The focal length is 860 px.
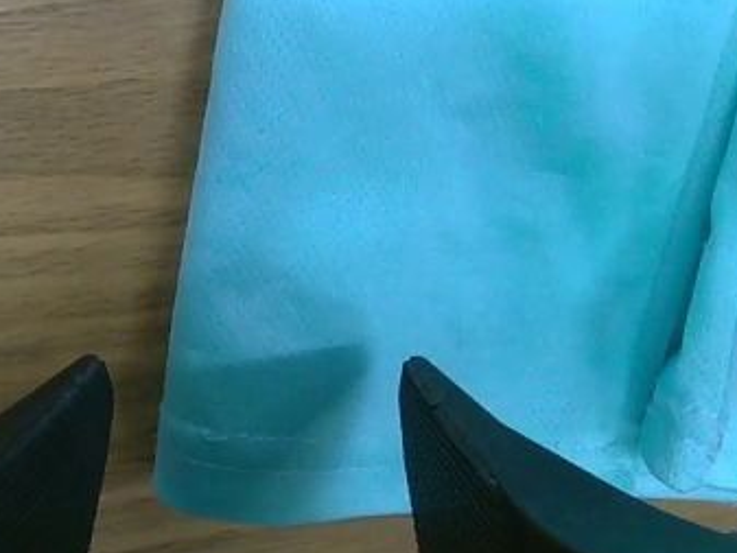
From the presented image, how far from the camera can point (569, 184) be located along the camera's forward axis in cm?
17.6

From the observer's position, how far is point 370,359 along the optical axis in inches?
6.67

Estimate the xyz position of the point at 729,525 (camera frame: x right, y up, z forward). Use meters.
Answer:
(0.091, -0.063, 0.227)

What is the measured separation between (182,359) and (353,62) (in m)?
0.06

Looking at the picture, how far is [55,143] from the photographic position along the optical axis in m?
0.14

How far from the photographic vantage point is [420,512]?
0.426 feet

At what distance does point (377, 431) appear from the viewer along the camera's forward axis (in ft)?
0.57

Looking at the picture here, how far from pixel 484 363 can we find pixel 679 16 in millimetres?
79

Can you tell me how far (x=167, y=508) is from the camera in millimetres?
171

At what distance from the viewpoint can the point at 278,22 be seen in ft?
0.47

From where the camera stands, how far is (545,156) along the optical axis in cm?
17.3

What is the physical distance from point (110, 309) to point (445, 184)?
6.8 cm

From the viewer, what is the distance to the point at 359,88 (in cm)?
15.5

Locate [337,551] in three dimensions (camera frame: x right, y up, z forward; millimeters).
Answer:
(-7, -60, 188)

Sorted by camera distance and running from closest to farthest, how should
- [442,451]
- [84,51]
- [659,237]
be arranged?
[442,451]
[84,51]
[659,237]

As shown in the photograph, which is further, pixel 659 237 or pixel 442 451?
pixel 659 237

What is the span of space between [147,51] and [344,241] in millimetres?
49

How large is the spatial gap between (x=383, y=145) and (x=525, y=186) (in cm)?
3.2

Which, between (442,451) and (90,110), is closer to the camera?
(442,451)

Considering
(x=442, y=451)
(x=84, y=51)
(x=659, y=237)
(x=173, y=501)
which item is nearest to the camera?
(x=442, y=451)

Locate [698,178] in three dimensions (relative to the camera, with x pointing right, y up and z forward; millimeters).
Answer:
(67, 20, 182)

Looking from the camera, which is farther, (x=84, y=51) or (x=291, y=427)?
(x=291, y=427)
